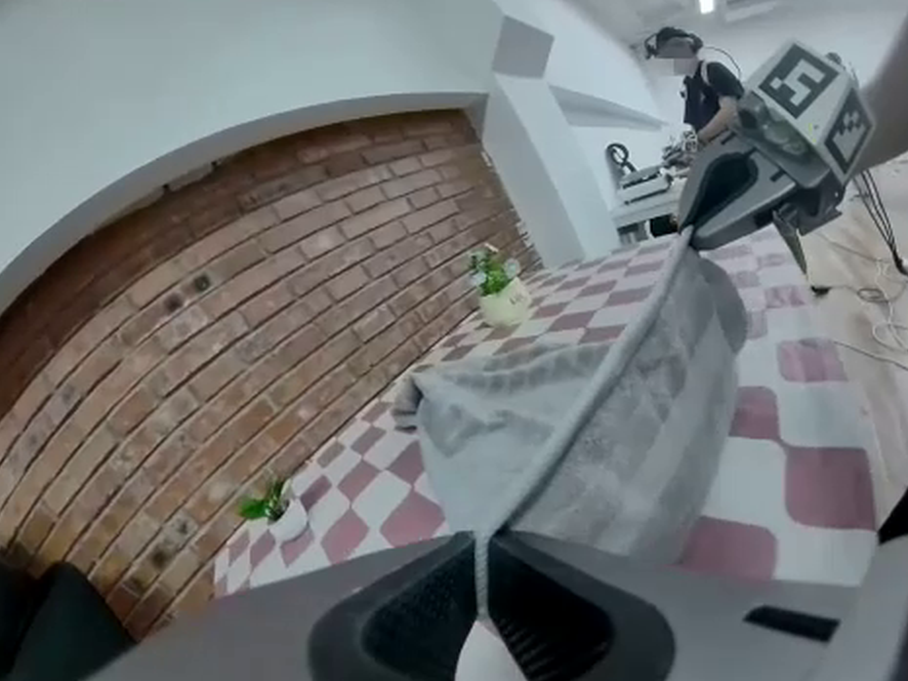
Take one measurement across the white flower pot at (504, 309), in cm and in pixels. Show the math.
Physical size ≈ 11.6 cm
Edges: (485, 317), (528, 294)
Size in the image = sqrt((528 - 485)^2 + (317 - 294)^2) = 49 px
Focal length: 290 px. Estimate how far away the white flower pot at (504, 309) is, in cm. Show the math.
Depth = focal length * physical size / size in the image = 290 * 11.6 / 49 = 68.7 cm
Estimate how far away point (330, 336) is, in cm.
65.3
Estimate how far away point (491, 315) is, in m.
0.685
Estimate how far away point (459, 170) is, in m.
0.910
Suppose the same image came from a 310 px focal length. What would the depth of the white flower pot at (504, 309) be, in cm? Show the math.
Depth = focal length * physical size / size in the image = 310 * 11.6 / 49 = 73.4 cm
